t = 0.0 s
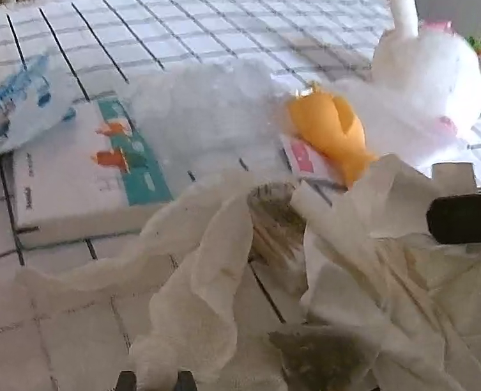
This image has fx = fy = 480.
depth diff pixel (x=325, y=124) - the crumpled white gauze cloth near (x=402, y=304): 0.130 m.
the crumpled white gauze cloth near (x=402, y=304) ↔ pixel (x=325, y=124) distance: 0.161 m.
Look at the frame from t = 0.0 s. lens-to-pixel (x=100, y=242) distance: 0.249 m.
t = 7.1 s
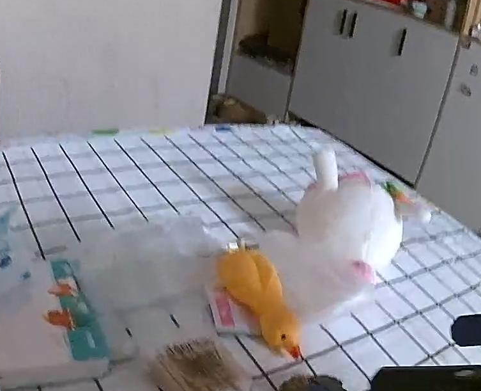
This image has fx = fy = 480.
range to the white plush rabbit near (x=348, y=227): 0.430 m.
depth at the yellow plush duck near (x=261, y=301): 0.365 m.
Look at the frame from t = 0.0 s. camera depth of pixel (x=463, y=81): 0.363 m.
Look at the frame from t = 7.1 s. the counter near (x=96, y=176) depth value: 0.535 m.
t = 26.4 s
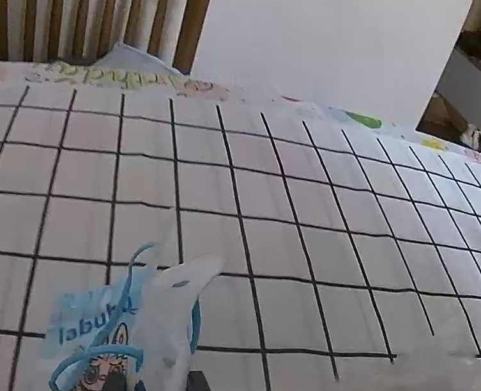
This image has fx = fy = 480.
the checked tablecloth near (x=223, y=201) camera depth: 0.297 m.
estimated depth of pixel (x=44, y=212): 0.249 m.
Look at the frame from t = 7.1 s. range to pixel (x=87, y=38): 1.222 m.
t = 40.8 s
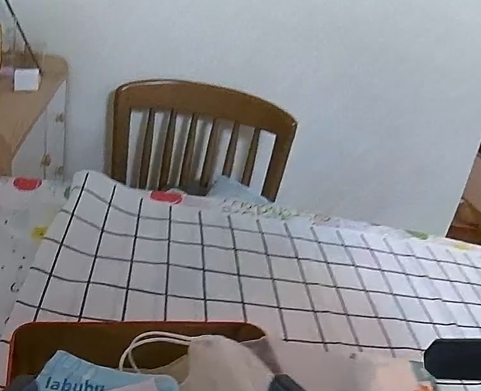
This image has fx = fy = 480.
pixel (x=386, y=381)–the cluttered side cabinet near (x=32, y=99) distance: 0.795 m.
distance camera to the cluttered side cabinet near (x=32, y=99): 0.858 m.
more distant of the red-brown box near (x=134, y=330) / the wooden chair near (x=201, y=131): The wooden chair.
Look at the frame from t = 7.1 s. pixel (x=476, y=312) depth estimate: 0.452 m.
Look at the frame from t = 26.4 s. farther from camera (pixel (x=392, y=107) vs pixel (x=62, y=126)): Pixel (x=392, y=107).
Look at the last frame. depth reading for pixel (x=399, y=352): 0.446 m.
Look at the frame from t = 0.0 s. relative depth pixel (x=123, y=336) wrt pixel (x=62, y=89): -0.073 m.
